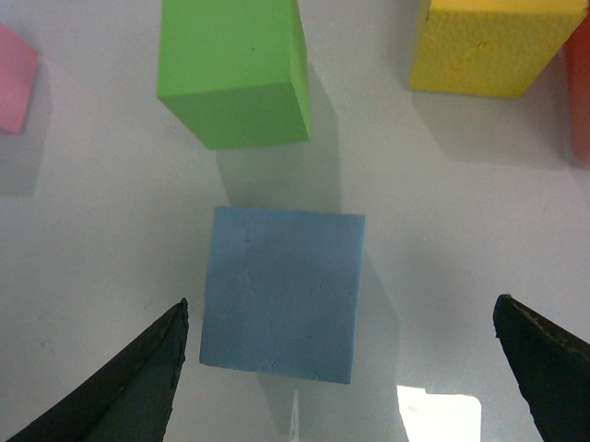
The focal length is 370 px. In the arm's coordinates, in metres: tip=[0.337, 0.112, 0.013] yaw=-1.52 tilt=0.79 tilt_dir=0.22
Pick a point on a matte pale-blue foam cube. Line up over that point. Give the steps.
Matte pale-blue foam cube: pixel (281, 290)
Going straight down, the gripper lands at: (331, 310)
Error right in the image ≈ -0.018 m
Error up in the image ≈ 0.007 m
Image right, in the arm's axes = (cos(yaw), sin(yaw)) = (cos(-1.52), sin(-1.52)) = (0.051, -0.999)
Image up, in the arm's axes = (-sin(yaw), cos(yaw)) = (0.999, 0.051)
Move = error right * image right + error up * image up = -0.018 * (0.051, -0.999) + 0.007 * (0.999, 0.051) = (0.006, 0.018) m
New position = tip + move = (0.337, 0.112) + (0.006, 0.018) = (0.343, 0.130) m
Length of the move = sqrt(0.006^2 + 0.018^2) = 0.019 m
Lined up to begin with (within 0.02 m)? 0.019 < 0.02, so yes
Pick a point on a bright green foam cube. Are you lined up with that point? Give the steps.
Bright green foam cube: pixel (235, 69)
Going straight down, the gripper lands at: (331, 310)
Error right in the image ≈ -0.040 m
Error up in the image ≈ 0.100 m
Image right, in the arm's axes = (cos(yaw), sin(yaw)) = (cos(-1.52), sin(-1.52)) = (0.051, -0.999)
Image up, in the arm's axes = (-sin(yaw), cos(yaw)) = (0.999, 0.051)
Move = error right * image right + error up * image up = -0.040 * (0.051, -0.999) + 0.100 * (0.999, 0.051) = (0.098, 0.045) m
New position = tip + move = (0.337, 0.112) + (0.098, 0.045) = (0.435, 0.157) m
Length of the move = sqrt(0.098^2 + 0.045^2) = 0.108 m
Lined up (within 0.02 m)? 0.108 >= 0.02, so no
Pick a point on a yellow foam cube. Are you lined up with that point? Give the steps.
Yellow foam cube: pixel (489, 41)
Going straight down, the gripper lands at: (331, 310)
Error right in the image ≈ 0.071 m
Error up in the image ≈ 0.118 m
Image right, in the arm's axes = (cos(yaw), sin(yaw)) = (cos(-1.52), sin(-1.52)) = (0.051, -0.999)
Image up, in the arm's axes = (-sin(yaw), cos(yaw)) = (0.999, 0.051)
Move = error right * image right + error up * image up = 0.071 * (0.051, -0.999) + 0.118 * (0.999, 0.051) = (0.122, -0.065) m
New position = tip + move = (0.337, 0.112) + (0.122, -0.065) = (0.459, 0.047) m
Length of the move = sqrt(0.122^2 + (-0.065)^2) = 0.138 m
Lined up (within 0.02 m)? 0.138 >= 0.02, so no
